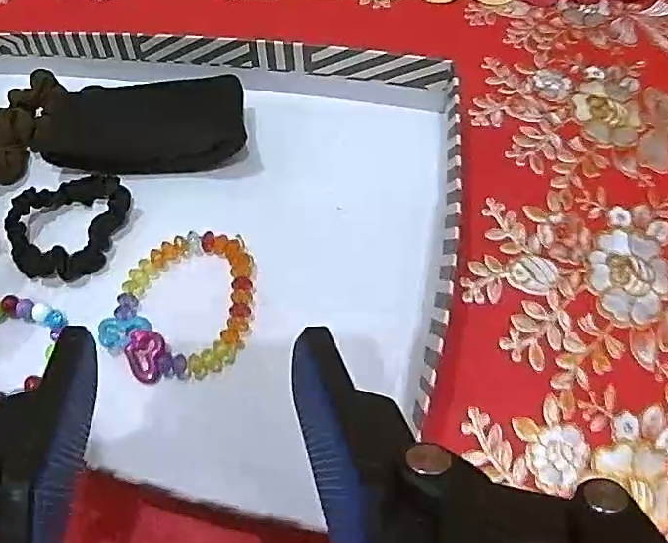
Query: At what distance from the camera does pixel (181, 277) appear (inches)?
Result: Depth: 10.9 inches.
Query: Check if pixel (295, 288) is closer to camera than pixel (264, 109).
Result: yes
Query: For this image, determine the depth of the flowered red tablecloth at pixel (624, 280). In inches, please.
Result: Looks like 10.8 inches.
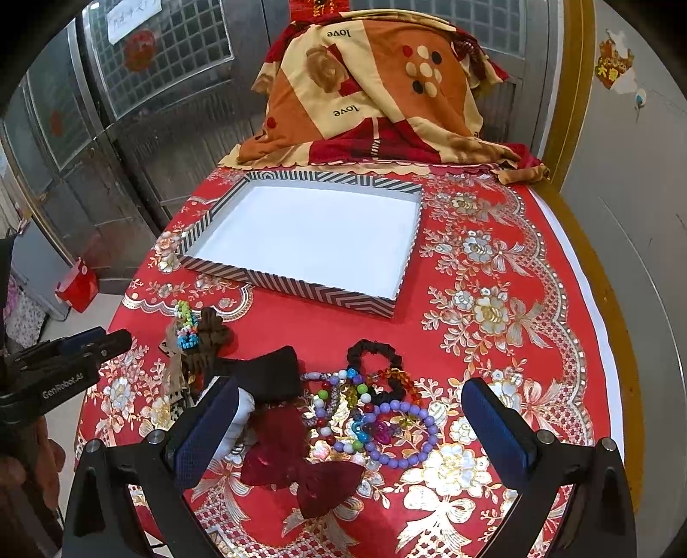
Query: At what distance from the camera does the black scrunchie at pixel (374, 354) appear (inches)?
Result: Depth: 10.5 inches.
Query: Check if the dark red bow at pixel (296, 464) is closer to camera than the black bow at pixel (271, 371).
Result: yes
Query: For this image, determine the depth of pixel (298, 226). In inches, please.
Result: Looks like 15.1 inches.
